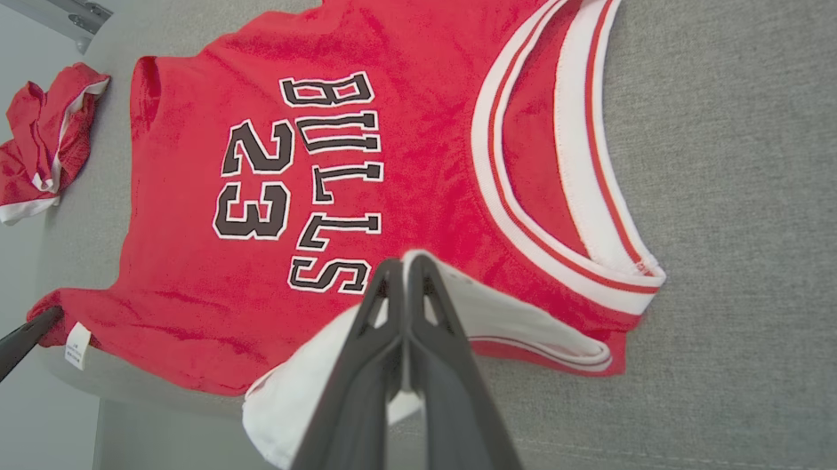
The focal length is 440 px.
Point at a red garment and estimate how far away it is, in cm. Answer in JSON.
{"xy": [39, 160], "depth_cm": 50.8}
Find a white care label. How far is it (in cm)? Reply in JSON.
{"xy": [79, 335], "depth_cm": 33.0}
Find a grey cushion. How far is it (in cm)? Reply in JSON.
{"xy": [783, 84], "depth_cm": 18.8}
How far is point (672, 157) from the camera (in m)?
0.205
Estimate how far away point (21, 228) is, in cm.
83.8
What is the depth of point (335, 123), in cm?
29.6
